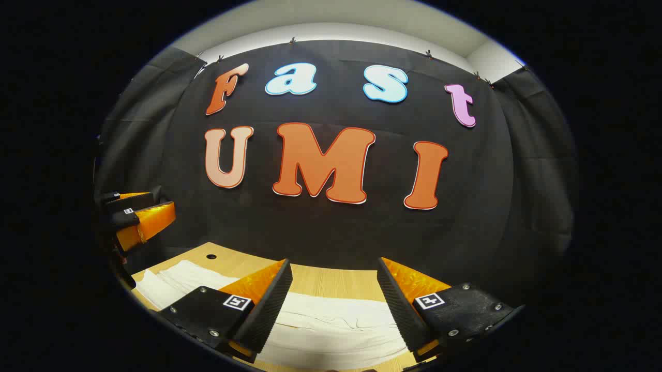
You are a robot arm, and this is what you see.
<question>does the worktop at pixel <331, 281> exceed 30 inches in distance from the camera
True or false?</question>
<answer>false</answer>
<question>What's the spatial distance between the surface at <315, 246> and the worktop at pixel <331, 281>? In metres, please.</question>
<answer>0.185 metres</answer>
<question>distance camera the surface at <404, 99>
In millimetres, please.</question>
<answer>541 millimetres</answer>
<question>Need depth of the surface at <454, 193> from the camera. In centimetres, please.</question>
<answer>61.8 centimetres</answer>
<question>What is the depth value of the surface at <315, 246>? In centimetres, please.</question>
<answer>66.0 centimetres</answer>
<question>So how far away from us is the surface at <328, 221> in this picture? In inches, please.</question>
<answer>25.0 inches</answer>
